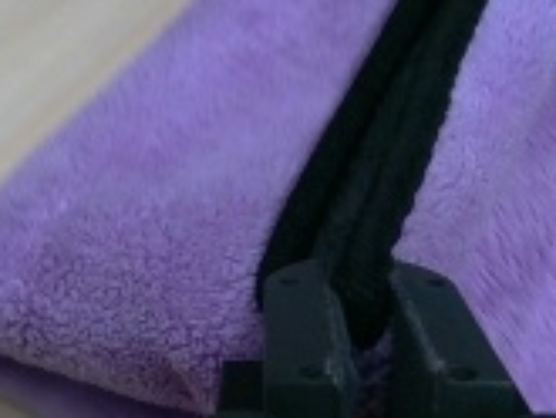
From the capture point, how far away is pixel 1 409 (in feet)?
0.514

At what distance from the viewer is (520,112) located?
17.6 centimetres

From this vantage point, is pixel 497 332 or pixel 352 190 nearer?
pixel 352 190

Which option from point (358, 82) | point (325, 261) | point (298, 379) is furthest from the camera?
point (358, 82)

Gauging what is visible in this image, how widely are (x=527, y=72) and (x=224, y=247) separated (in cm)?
9.3

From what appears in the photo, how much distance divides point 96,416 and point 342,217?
0.064 m

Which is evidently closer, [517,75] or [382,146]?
[382,146]

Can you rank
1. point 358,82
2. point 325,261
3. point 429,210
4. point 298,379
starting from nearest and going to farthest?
point 298,379, point 325,261, point 429,210, point 358,82

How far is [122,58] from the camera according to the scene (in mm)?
231

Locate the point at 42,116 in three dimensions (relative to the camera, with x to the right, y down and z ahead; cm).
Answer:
(-6.7, -2.6, 21.2)

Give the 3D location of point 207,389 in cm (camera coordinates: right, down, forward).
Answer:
(-1.1, 2.8, 11.1)

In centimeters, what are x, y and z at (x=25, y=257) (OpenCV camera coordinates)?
(-5.0, 1.0, 14.4)

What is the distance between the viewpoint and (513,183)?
0.210 metres

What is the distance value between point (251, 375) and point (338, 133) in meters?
0.076

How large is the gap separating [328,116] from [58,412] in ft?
0.287

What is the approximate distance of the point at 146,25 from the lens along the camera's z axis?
24.4 cm

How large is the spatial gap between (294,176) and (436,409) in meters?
0.080

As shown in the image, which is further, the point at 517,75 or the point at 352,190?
the point at 517,75

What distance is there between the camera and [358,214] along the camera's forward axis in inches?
5.22

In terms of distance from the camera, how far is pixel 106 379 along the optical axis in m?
0.124

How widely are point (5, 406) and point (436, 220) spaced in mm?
101

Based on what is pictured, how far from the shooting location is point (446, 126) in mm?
160

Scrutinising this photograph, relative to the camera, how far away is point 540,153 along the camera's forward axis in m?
0.221
